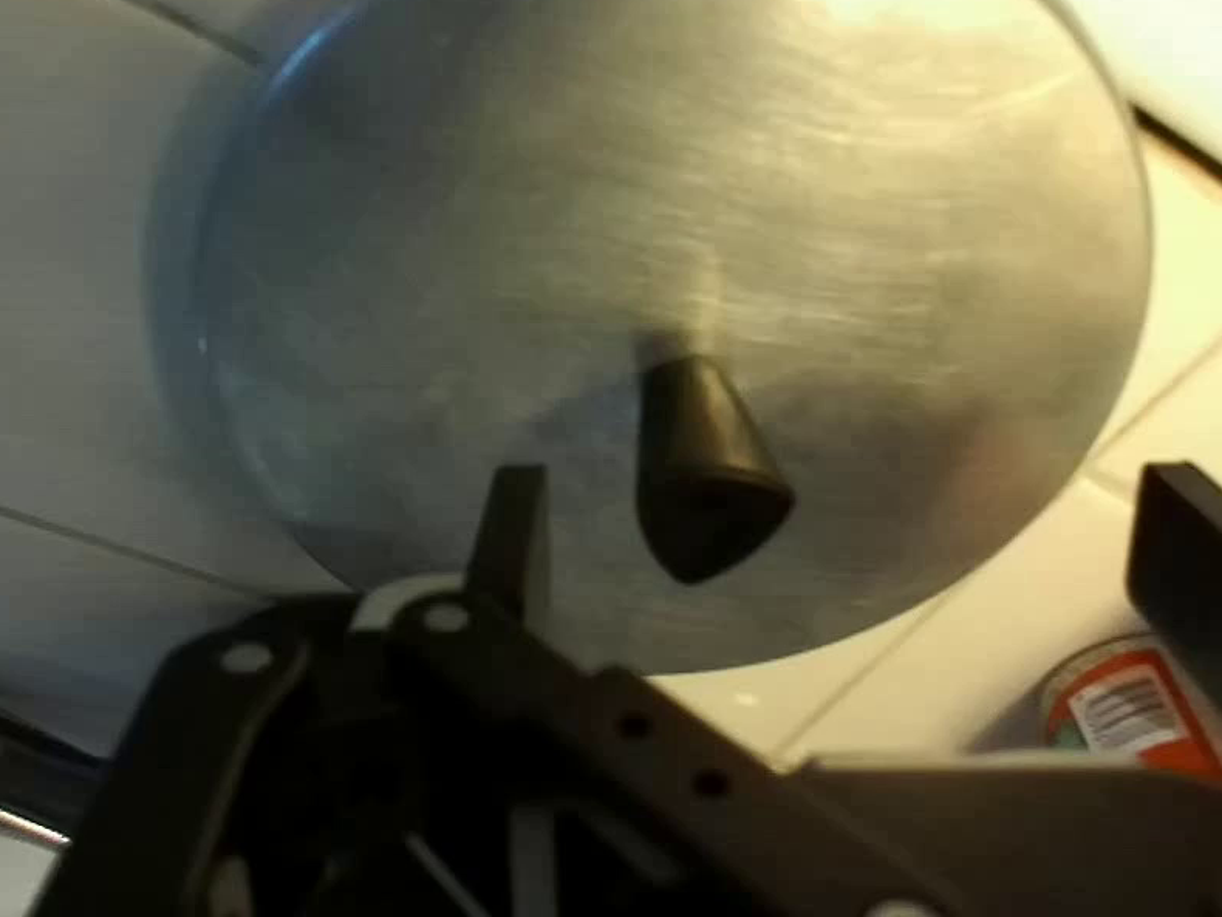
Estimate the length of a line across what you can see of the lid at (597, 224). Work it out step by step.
True size ≈ 14.8 cm
Edges: (238, 109), (1121, 392)
Apparent size = √((1121 − 238)² + (392 − 109)²) = 927 px
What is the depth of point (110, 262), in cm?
19.1
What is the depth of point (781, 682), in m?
0.274
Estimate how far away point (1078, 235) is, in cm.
17.3
